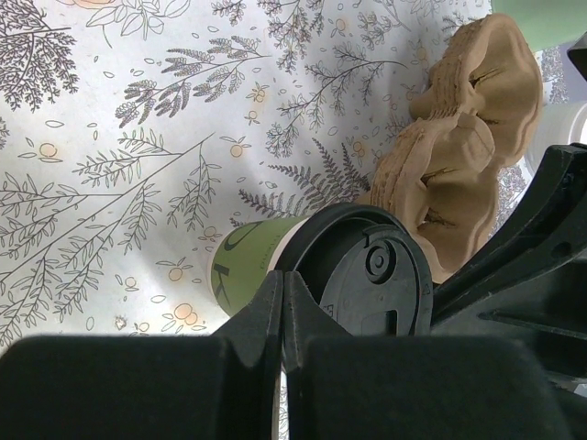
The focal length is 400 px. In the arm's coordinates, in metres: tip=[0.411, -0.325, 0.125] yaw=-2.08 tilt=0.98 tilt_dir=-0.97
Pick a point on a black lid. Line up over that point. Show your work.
Black lid: pixel (355, 254)
Spot straight below the gripper: (185, 249)
Error right in the picture ≈ 0.024 m
Error up in the picture ≈ 0.006 m
Picture right, in the arm's axes = (cos(yaw), sin(yaw)) = (cos(-2.08), sin(-2.08)) = (-0.487, -0.873)
Picture up, in the arm's axes = (-sin(yaw), cos(yaw)) = (0.873, -0.487)
Move = error right × picture right + error up × picture up = 0.024 × (-0.487, -0.873) + 0.006 × (0.873, -0.487) = (-0.006, -0.024) m
New position = tip + move = (0.411, -0.325) + (-0.006, -0.024) = (0.405, -0.349) m
Length of the move = √((-0.006)² + (-0.024)²) = 0.025 m
Lined up already (within 0.02 m)? 0.025 ≥ 0.02, so no
